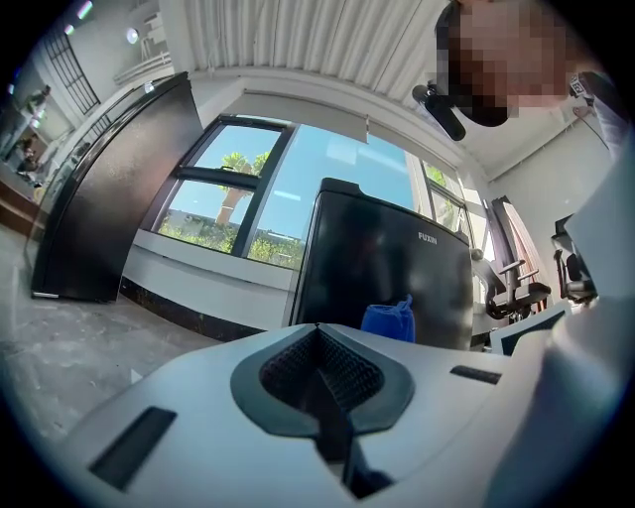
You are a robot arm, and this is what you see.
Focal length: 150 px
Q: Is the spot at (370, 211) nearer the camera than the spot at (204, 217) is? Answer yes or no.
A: Yes
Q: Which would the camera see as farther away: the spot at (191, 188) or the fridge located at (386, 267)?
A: The spot at (191, 188)
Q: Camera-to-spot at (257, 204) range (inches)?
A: 40.3 inches
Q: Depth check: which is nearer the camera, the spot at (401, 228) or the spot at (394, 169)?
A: The spot at (401, 228)
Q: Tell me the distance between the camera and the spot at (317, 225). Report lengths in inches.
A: 8.6 inches
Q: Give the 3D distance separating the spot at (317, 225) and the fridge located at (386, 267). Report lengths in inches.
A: 4.8 inches
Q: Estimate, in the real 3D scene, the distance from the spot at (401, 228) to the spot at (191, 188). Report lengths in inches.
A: 64.6 inches
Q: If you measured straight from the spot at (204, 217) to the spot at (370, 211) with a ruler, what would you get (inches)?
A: 51.7 inches
